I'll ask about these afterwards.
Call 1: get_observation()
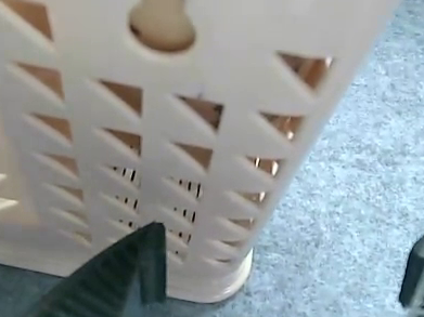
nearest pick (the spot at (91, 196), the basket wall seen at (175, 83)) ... The basket wall seen at (175, 83)
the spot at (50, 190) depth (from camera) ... 5.2 inches
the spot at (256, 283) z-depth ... 7.6 inches
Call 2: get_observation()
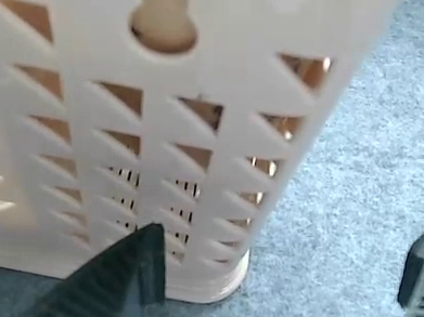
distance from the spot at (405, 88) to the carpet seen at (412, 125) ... 1.0 inches
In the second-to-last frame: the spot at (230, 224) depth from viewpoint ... 5.4 inches
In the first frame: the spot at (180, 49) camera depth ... 3.2 inches
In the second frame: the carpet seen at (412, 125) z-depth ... 9.9 inches
